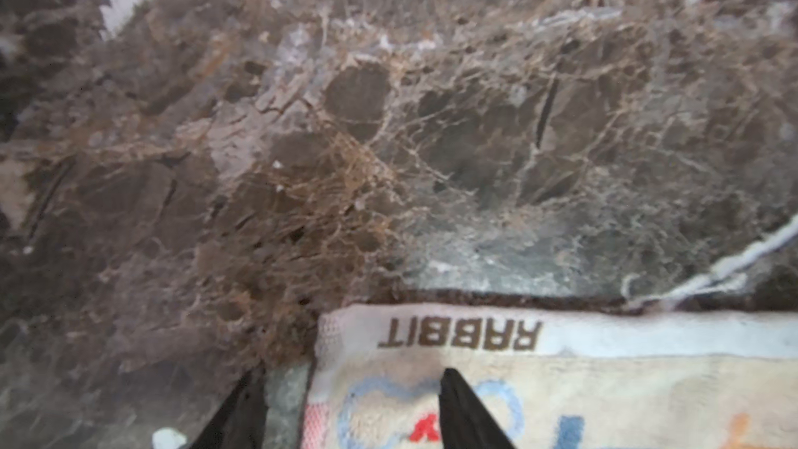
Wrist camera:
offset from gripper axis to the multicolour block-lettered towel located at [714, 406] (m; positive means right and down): [0.12, 0.02]
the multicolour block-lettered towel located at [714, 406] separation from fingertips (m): 0.12
